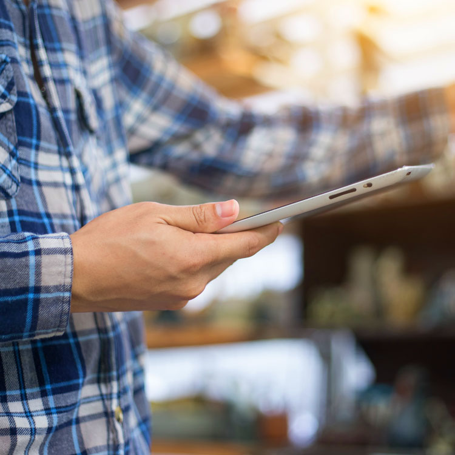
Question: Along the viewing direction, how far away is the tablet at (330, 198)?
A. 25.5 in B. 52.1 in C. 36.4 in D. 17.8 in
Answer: A

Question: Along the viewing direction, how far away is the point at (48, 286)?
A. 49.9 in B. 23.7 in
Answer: B

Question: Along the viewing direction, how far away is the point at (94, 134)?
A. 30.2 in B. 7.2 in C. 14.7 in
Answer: A

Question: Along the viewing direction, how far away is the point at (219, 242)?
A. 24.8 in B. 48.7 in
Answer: A

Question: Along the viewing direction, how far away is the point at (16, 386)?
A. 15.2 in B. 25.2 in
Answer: B

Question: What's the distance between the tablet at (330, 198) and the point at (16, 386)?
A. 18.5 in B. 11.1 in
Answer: B

